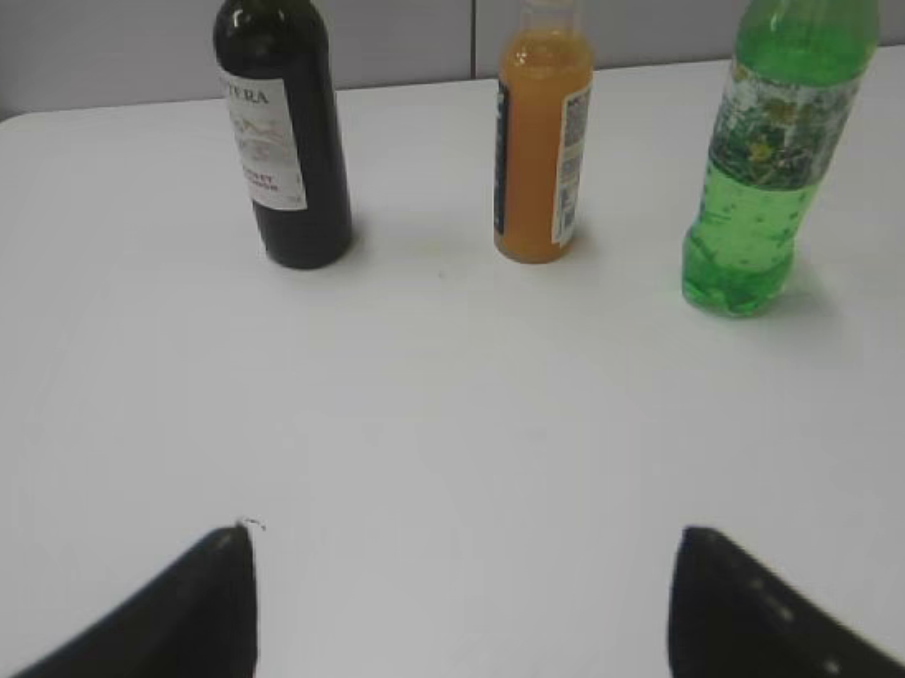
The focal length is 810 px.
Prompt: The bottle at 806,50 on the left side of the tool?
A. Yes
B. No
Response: B

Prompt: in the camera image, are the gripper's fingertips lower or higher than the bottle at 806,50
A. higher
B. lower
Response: B

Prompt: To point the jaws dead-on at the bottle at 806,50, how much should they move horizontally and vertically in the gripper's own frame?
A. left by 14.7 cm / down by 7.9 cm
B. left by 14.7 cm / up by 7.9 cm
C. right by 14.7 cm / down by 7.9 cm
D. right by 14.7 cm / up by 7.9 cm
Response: D

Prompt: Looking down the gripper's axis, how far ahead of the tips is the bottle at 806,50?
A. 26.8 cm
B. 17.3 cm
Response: A

